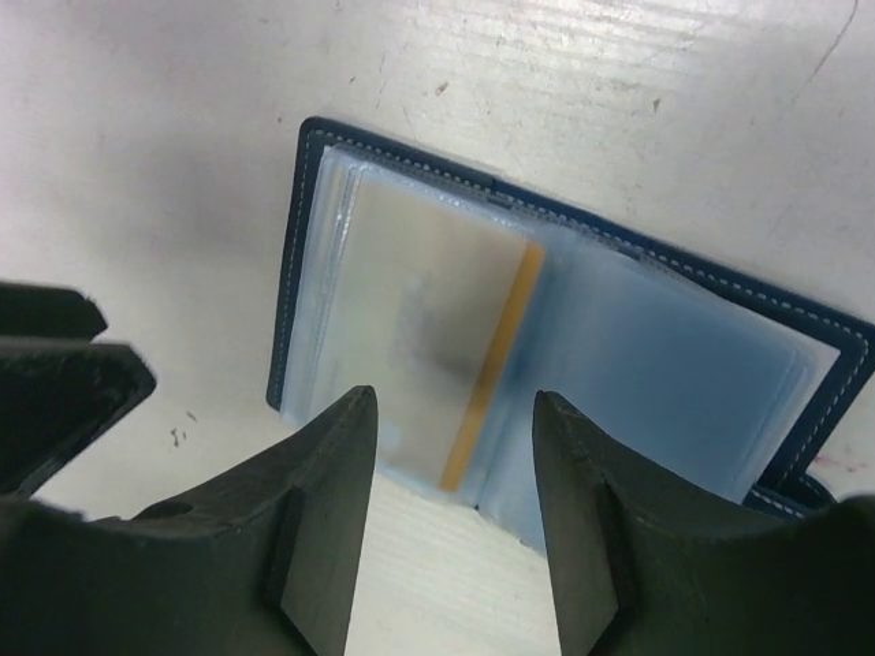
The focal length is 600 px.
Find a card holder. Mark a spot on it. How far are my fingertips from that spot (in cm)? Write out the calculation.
Where the fingertips would meet: at (452, 399), depth ~ 14.9 cm
Card holder: at (470, 297), depth ~ 16.3 cm
Forward = object depth - fingertip depth = 16.3 - 14.9 = 1.4 cm
Right of the fingertips ~ 0.5 cm
Down from the fingertips ~ -2.6 cm
Total distance = sqrt(forward**2 + right**2 + down**2) = sqrt(1.4**2 + 0.5**2 + (-2.6)**2) = 3.0 cm
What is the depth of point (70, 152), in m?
0.208
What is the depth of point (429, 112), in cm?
15.9
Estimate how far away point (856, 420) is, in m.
0.149
